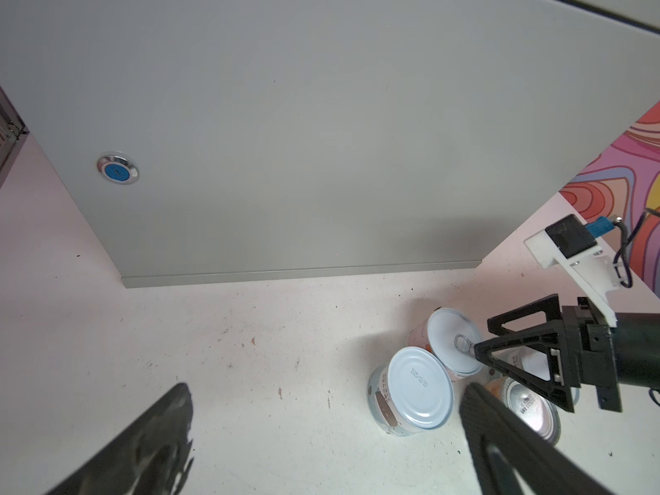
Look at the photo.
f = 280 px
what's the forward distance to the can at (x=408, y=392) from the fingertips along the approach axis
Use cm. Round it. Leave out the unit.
13
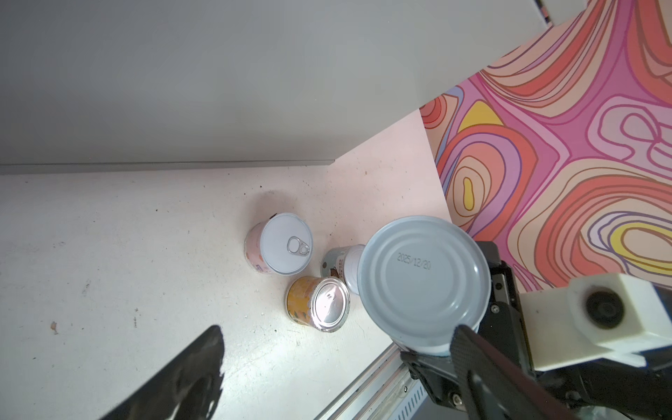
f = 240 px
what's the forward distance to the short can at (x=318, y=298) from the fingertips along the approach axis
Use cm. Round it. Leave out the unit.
16
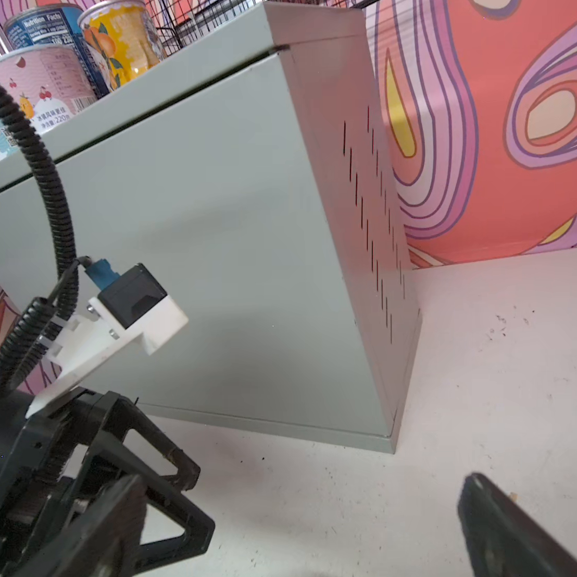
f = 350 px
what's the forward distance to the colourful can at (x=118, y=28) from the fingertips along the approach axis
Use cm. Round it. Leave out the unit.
32
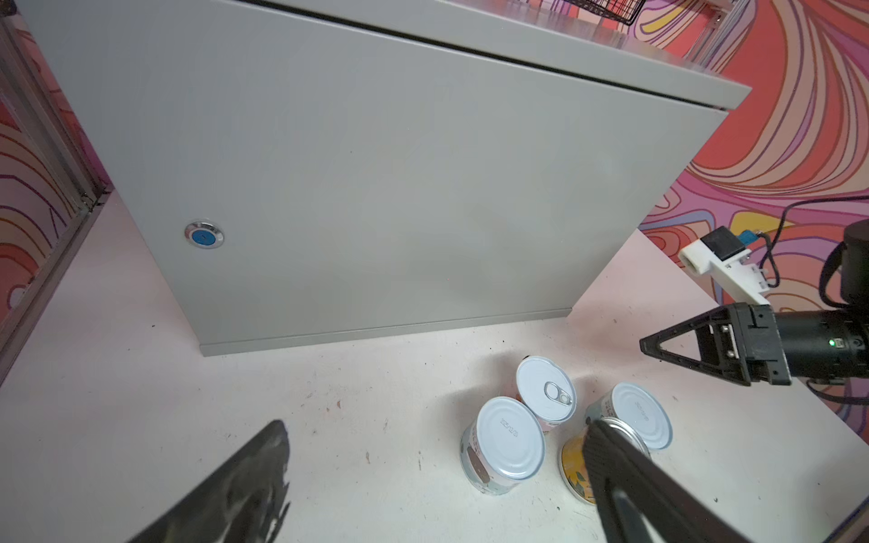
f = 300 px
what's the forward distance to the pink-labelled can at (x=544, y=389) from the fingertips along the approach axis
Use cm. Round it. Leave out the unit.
20
